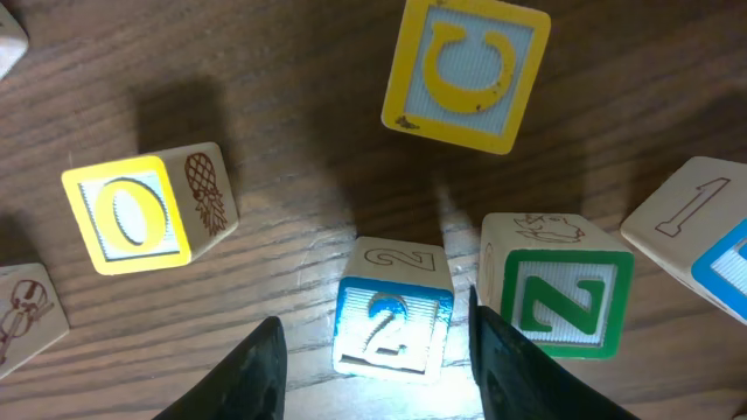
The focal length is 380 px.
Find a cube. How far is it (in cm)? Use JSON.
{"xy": [556, 266], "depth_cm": 9.0}
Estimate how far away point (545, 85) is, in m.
0.108
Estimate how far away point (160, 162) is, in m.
0.093
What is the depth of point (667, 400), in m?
0.130
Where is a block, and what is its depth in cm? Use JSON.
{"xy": [152, 200], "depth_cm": 9.5}
